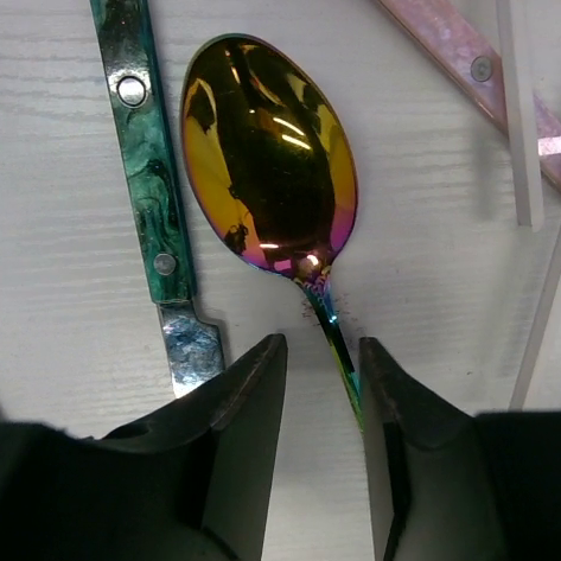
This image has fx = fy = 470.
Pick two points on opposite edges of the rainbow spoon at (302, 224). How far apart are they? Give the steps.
Actual span: about 3.5 cm
Endpoints: (239, 256), (356, 197)
Apparent span = sqrt((356 - 239)^2 + (256 - 197)^2) = 131 px
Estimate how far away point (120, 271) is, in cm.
13.7
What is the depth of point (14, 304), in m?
0.14
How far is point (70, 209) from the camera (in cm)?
13.1
